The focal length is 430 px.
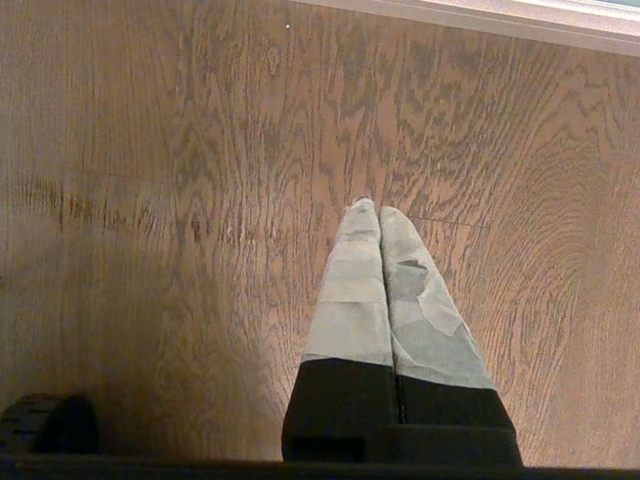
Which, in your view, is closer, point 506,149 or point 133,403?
point 506,149

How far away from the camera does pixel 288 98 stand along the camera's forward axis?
0.509 metres

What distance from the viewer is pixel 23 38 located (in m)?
0.504

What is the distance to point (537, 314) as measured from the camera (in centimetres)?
56.0

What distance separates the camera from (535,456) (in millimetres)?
596

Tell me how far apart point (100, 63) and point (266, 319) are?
1.200ft

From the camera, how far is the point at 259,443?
59.6cm

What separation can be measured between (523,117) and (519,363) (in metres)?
0.326

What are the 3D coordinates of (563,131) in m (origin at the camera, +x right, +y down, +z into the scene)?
(0.300, -0.134, 0.513)

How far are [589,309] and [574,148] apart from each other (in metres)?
0.216

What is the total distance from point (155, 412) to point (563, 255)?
1.926 feet

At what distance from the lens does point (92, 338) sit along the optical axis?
0.571 m

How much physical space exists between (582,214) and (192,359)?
0.543 m

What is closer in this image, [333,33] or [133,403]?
[333,33]

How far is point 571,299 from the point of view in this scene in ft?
1.824

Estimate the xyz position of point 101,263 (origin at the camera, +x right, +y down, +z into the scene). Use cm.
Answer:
(-27.8, 3.0, 55.2)

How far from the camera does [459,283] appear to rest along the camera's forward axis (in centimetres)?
55.0

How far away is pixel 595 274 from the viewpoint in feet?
1.802

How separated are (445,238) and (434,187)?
0.220 ft

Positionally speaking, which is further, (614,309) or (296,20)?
(614,309)

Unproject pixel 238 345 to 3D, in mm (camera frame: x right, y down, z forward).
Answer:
(-107, 140, 569)
